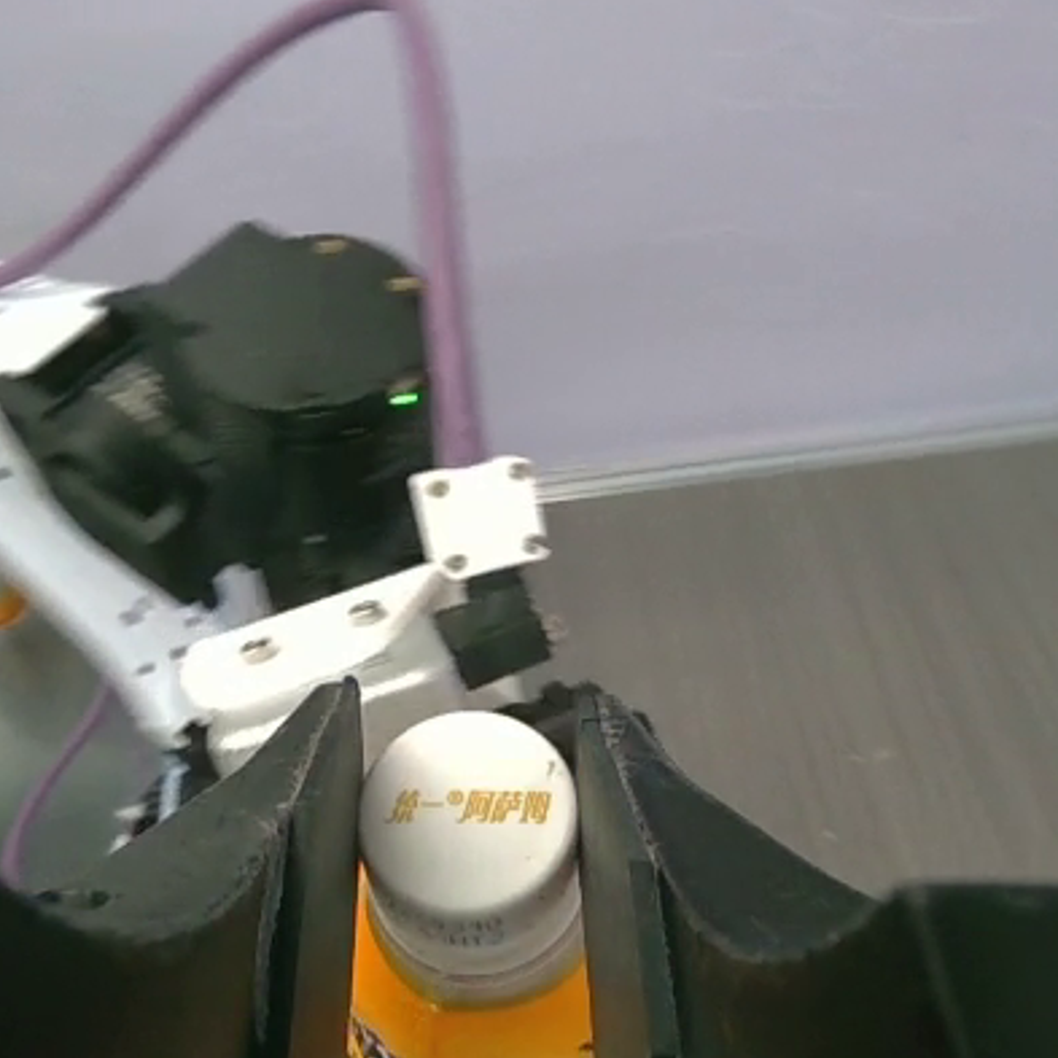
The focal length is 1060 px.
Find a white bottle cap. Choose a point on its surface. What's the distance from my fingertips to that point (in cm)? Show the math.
Where the fingertips would meet: pixel (476, 713), depth ≈ 14.9 cm
White bottle cap: pixel (472, 795), depth ≈ 13.1 cm
Ahead = object depth − fingertip depth = 13.1 − 14.9 = -1.8 cm
Right of the fingertips ≈ 0.0 cm
Down from the fingertips ≈ 0.8 cm
Distance = √(ahead² + right² + down²) = √((-1.8)² + 0.0² + 0.8²) = 2.0 cm
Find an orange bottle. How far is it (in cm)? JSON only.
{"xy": [472, 1037], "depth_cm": 14.6}
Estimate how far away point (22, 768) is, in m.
0.712
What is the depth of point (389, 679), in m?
0.174
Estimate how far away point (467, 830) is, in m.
0.129
